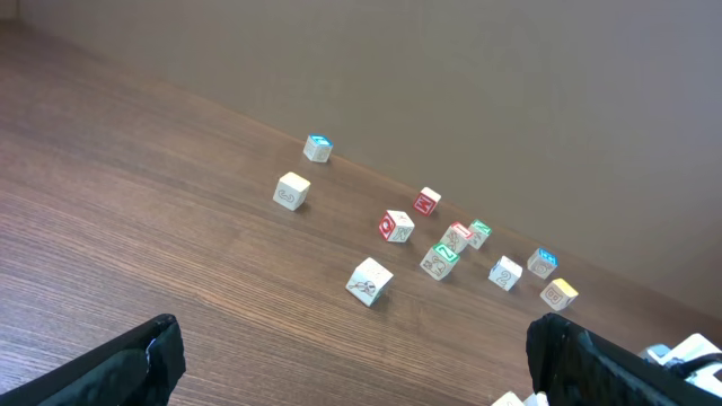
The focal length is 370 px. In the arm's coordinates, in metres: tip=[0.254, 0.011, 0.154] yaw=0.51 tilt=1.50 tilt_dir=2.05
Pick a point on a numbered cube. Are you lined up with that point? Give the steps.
Numbered cube: at (367, 285)
Where the gripper would land if lowered vertically: below the image
Error right in the image ≈ 0.071 m
Error up in the image ≈ 0.195 m
Image right, in the arm's axes = (cos(yaw), sin(yaw)) = (cos(0.51), sin(0.51)) = (0.873, 0.488)
Image up, in the arm's axes = (-sin(yaw), cos(yaw)) = (-0.488, 0.873)
Move = error right × image right + error up × image up = 0.071 × (0.873, 0.488) + 0.195 × (-0.488, 0.873) = (-0.033, 0.205) m
Goal = tip + move = (0.254, 0.011) + (-0.033, 0.205) = (0.221, 0.216) m
Length of the move = √((-0.033)² + 0.205²) = 0.208 m
Lined up (within 0.02 m)? 0.208 ≥ 0.02, so no
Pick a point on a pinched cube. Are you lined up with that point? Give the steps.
Pinched cube: at (397, 224)
Where the gripper would land if lowered vertically: below the image
Error right in the image ≈ 0.110 m
Error up in the image ≈ 0.311 m
Image right, in the arm's axes = (cos(yaw), sin(yaw)) = (cos(0.51), sin(0.51)) = (0.873, 0.488)
Image up, in the arm's axes = (-sin(yaw), cos(yaw)) = (-0.488, 0.873)
Move = error right × image right + error up × image up = 0.110 × (0.873, 0.488) + 0.311 × (-0.488, 0.873) = (-0.056, 0.325) m
Goal = tip + move = (0.254, 0.011) + (-0.056, 0.325) = (0.198, 0.336) m
Length of the move = √((-0.056)² + 0.325²) = 0.330 m
Lined up (within 0.02 m)? 0.330 ≥ 0.02, so no
